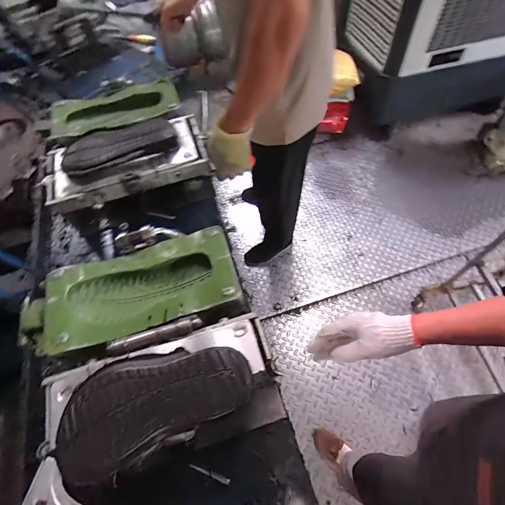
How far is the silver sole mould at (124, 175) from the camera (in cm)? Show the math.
Endpoints: (44, 188), (204, 146)
True size ≈ 41.2 cm
Size in the image = sqrt((204 - 44)^2 + (188 - 146)^2) = 165 px
Focal length ≈ 300 px
Distance = focal length * true size / size in the image = 300 * 41.2 / 165 = 74.9 cm
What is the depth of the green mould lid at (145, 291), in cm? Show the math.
Endpoints: (19, 322), (234, 264)
True size ≈ 42.8 cm
Size in the image = sqrt((234 - 19)^2 + (322 - 264)^2) = 223 px
Distance = focal length * true size / size in the image = 300 * 42.8 / 223 = 57.6 cm
